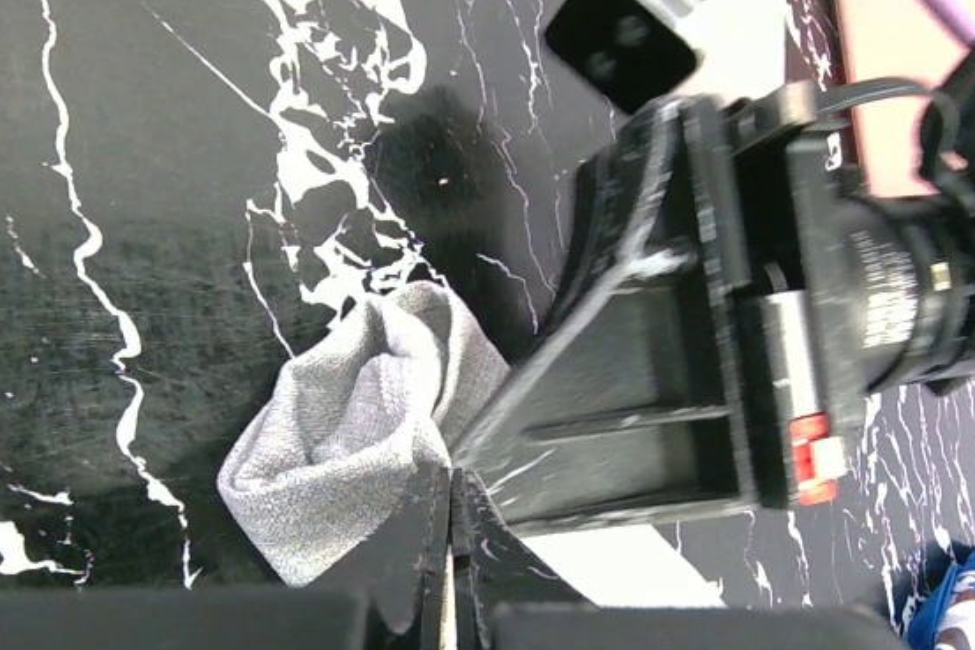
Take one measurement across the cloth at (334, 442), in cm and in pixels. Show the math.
Real size ≈ 8.6 cm
Endpoints: (238, 522), (478, 325)
Size in the image = sqrt((478 - 238)^2 + (522 - 325)^2) = 310 px
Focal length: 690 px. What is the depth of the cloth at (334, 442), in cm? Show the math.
Depth = focal length * real size / size in the image = 690 * 8.6 / 310 = 19.1 cm
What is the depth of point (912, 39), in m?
0.41
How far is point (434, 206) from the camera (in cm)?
21.5
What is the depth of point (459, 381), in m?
0.20
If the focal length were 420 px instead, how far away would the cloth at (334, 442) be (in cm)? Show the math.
Depth = focal length * real size / size in the image = 420 * 8.6 / 310 = 11.7 cm
